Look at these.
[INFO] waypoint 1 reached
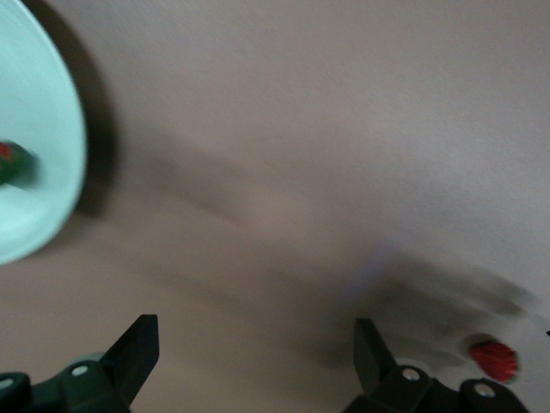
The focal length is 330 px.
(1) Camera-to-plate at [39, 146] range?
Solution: 22.1 centimeters from the camera.
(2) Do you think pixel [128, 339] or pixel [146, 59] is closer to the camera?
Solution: Pixel [128, 339], by the look of it.
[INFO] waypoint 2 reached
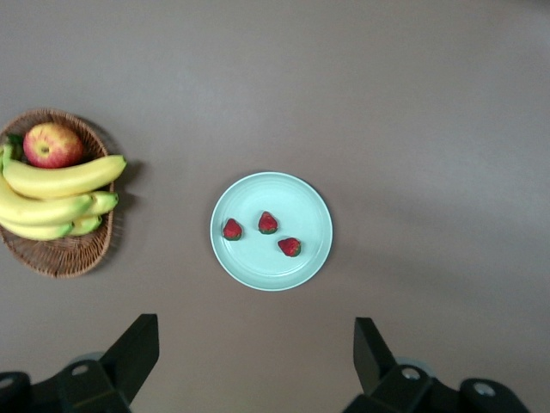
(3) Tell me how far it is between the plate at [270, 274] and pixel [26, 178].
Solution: Estimated: 39.8 centimeters.
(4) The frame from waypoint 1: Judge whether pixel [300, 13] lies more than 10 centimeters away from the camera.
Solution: yes
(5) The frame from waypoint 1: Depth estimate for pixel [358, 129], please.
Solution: 22.9 centimeters.
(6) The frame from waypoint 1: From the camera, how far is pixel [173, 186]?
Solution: It's about 23.8 centimeters away.
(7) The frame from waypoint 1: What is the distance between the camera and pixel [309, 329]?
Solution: Approximately 28.5 centimeters.
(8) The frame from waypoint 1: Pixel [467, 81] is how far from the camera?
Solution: That's 22.0 centimeters.
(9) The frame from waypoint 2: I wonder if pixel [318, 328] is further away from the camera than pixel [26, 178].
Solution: yes
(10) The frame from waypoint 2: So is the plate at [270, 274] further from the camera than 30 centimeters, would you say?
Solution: yes
